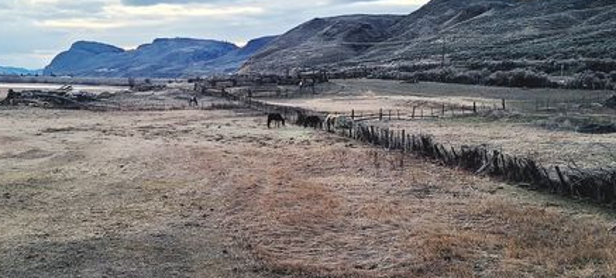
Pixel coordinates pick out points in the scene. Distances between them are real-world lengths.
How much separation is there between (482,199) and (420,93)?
40.9m

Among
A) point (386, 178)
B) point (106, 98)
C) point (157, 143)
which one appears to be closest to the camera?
point (386, 178)

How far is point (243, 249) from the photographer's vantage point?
40.8ft

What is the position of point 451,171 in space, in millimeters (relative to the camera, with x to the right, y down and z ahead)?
(4654, 1053, 20537)

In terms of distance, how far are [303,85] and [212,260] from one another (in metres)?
58.6

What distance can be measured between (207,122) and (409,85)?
102ft

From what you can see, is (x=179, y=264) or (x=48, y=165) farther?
(x=48, y=165)

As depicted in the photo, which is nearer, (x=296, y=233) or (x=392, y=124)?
(x=296, y=233)

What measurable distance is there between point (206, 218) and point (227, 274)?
3966 millimetres

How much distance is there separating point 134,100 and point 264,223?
5441 centimetres

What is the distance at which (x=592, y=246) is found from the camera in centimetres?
1249

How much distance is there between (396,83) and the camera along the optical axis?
68.6 metres

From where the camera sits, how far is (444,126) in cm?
3334

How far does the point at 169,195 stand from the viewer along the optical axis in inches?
681

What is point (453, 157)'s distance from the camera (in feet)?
70.0

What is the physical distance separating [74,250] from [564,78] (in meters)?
52.6

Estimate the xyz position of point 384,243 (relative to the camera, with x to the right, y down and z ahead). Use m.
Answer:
(1.56, 2.14, 12.94)

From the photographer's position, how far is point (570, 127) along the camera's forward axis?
29728mm

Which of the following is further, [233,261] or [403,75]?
[403,75]

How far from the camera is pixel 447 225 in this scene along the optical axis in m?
14.3

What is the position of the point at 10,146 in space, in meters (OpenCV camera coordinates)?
(-13.04, 0.31, 27.42)

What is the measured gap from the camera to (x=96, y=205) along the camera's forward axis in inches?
631

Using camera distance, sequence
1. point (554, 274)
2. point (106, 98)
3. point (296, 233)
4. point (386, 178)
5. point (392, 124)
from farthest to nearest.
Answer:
point (106, 98)
point (392, 124)
point (386, 178)
point (296, 233)
point (554, 274)
